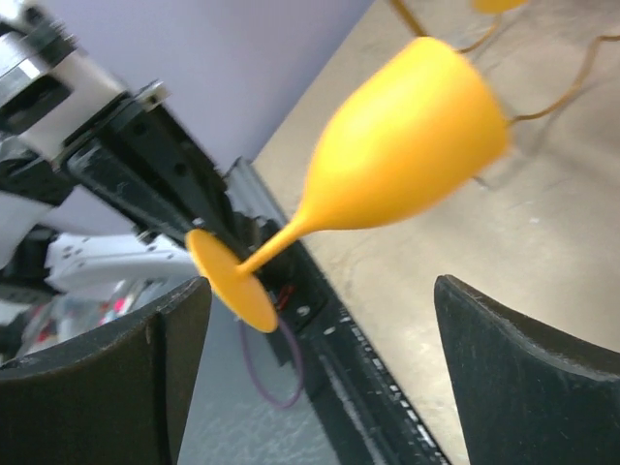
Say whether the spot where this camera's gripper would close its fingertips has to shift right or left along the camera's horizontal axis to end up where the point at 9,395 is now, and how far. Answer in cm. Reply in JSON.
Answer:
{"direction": "left", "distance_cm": 4.5}

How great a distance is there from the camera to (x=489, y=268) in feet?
1.448

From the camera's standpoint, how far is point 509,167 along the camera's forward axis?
0.461 metres

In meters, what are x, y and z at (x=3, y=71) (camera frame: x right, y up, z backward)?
(-0.143, 0.075, -0.201)

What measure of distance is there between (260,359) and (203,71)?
18.64 inches

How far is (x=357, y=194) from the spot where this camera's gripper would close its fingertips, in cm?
7.9

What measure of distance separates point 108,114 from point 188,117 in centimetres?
52.0

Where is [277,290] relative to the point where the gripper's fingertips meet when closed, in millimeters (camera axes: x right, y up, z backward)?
(-52, -68, -475)

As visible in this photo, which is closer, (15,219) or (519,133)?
(15,219)

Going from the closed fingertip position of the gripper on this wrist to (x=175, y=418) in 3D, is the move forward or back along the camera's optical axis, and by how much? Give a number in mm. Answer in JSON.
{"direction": "back", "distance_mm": 32}

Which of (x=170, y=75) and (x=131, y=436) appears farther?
(x=170, y=75)

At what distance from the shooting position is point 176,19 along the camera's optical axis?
64.0 centimetres

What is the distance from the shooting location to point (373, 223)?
0.754ft

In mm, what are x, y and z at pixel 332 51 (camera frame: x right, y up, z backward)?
(42, 328, -766)

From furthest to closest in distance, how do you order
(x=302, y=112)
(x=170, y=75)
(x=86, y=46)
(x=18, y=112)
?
1. (x=302, y=112)
2. (x=170, y=75)
3. (x=86, y=46)
4. (x=18, y=112)

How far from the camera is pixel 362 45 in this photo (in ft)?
2.298

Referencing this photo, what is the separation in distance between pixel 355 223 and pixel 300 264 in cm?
40.0

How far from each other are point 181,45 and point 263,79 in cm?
15.0

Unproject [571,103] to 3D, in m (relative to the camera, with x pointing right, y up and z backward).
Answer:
(0.278, 0.138, -0.436)

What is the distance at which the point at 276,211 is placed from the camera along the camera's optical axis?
0.712 metres

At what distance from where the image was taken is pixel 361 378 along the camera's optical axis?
1.645ft

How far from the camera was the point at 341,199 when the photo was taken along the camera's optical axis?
221 millimetres

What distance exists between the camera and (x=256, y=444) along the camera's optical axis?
0.576 m

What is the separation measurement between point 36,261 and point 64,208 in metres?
0.257

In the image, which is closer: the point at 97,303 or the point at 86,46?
the point at 86,46

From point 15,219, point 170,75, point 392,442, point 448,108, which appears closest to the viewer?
point 448,108

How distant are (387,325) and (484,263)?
0.445ft
